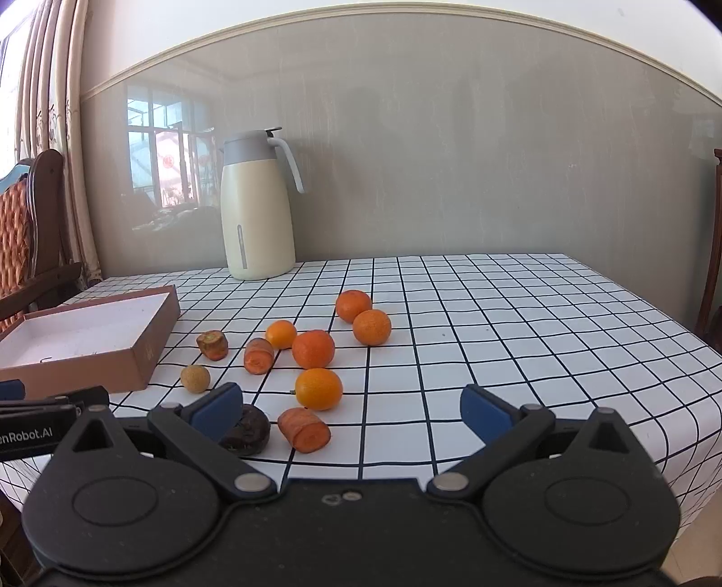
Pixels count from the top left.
Between the point at column 124, row 97 and the point at column 67, row 360, the one closer to the camera is the point at column 67, row 360.
In this image, the depth of the point at column 431, row 95 is roughly 57.0 cm.
Along the camera's viewing axis, the point at column 140, row 305 is 44.3 cm out.
Measured point to point, the point at column 279, row 123 and the point at column 431, row 95 are 31.8 cm apart.
